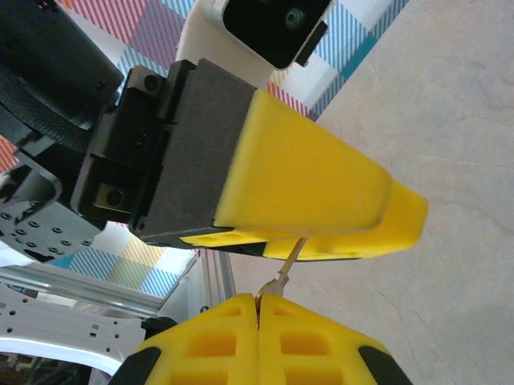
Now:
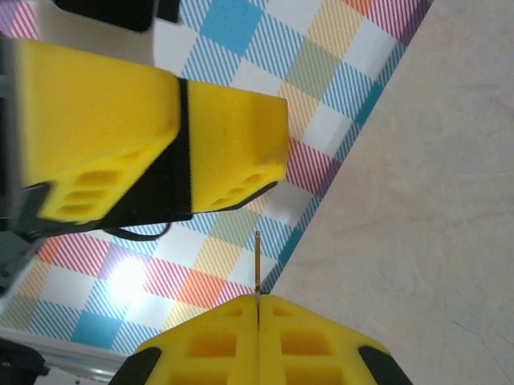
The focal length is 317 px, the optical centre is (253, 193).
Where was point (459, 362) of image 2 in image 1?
[376, 329]
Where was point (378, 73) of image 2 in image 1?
[375, 22]
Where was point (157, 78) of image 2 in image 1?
moved
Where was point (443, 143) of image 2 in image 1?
[417, 118]
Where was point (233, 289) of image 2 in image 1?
hidden
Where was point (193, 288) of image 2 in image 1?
hidden
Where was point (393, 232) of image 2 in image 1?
hidden
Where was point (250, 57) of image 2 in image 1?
out of view
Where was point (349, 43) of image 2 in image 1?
out of view
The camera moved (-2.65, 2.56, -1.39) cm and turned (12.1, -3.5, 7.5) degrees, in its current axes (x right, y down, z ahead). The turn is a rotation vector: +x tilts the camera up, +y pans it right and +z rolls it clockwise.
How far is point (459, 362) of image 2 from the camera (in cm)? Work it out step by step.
Same point in image 1: (376, 329)
Lens distortion: small
Without the rotation = (376, 329) rotated by (-12.1, 3.5, -7.5) degrees = (440, 401)
Parallax in y = 401 − 362 = 39 px
Pixels from centre = 401 − 193 = 208 px
Depth = (focal length × move down − pixels from centre × move ahead) ÷ parallax = (317 × 2.56 − 208 × (-1.39)) ÷ 39 = (811.52 − (-289.12)) ÷ 39 = 1100.64 ÷ 39 = 28.2 cm
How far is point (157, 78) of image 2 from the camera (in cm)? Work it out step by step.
Same point in image 1: it moved, so can't triangulate
Depth by eye ≈ 7.0 cm
